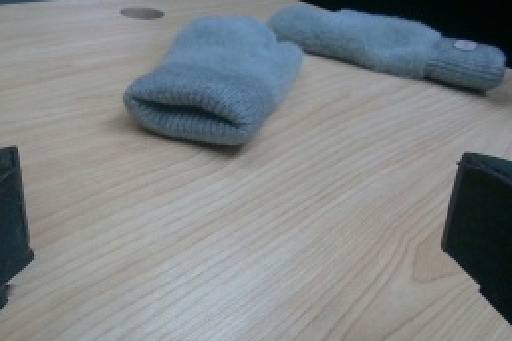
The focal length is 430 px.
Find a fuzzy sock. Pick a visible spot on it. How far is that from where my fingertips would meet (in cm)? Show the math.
Where the fingertips would meet: pixel (231, 179), depth ≈ 11.4 cm
Fuzzy sock: pixel (385, 44), depth ≈ 40.1 cm
Forward = object depth - fingertip depth = 40.1 - 11.4 = 28.7 cm
Right of the fingertips ≈ 16.9 cm
Down from the fingertips ≈ -10.7 cm
Straight-line distance = √(forward² + right² + down²) = √(28.7² + 16.9² + (-10.7)²) = 35.0 cm
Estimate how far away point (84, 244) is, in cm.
18.6
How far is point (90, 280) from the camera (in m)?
0.17
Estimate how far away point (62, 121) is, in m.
0.27
